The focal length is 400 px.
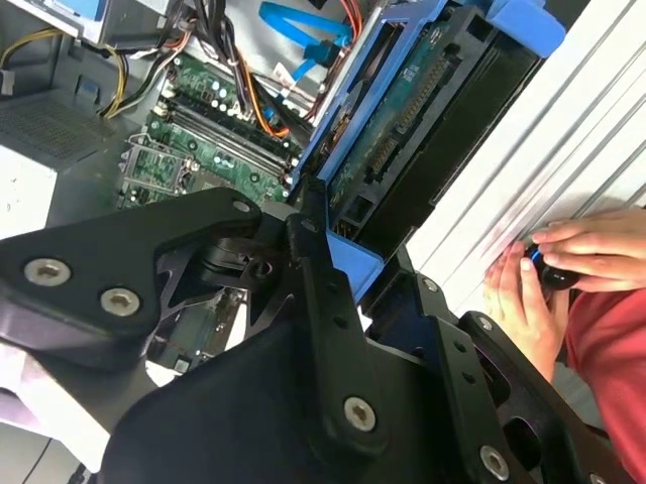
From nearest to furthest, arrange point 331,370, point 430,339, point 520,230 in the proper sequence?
point 331,370 → point 430,339 → point 520,230

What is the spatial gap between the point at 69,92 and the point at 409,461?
1.608 feet

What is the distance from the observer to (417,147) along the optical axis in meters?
0.118

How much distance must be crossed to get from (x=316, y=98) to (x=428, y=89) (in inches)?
10.19

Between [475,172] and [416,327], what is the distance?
1.291ft

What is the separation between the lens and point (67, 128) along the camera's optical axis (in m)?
0.360

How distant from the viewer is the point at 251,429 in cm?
6.1

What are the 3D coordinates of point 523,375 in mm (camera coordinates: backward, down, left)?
(-101, 35, -51)

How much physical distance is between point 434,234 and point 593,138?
0.649 ft

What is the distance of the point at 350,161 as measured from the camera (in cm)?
13.9

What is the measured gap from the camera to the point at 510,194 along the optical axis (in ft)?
1.528

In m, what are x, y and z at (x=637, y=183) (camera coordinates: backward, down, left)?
(-0.452, -0.065, -0.361)

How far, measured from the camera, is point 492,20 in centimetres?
9.9

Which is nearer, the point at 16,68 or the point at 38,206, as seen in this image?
the point at 38,206

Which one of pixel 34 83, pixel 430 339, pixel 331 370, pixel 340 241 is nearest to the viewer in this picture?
pixel 331 370

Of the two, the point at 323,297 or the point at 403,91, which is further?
the point at 403,91

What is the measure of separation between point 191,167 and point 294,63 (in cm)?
15.9

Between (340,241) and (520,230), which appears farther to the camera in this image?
(520,230)

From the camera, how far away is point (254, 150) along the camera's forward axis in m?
0.427

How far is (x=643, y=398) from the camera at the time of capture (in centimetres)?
57.5

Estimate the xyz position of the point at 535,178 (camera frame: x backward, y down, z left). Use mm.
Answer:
(-456, -70, -246)

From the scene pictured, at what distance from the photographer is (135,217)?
86 millimetres

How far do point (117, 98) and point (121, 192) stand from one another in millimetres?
120
